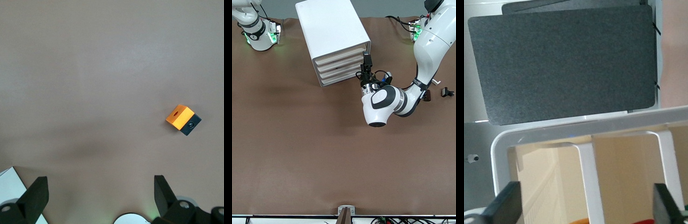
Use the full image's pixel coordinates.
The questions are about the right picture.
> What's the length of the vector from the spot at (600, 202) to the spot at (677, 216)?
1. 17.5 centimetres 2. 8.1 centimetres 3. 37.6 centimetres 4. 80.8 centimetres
2
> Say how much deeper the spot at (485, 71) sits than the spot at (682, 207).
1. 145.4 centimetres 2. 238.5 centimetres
2
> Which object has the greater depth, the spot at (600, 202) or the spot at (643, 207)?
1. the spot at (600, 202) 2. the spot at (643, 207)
2
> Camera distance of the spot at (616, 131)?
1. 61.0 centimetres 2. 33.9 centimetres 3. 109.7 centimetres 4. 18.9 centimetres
4
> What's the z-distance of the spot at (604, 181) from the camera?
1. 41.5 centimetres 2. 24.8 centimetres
2
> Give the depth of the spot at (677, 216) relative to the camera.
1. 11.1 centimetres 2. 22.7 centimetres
1
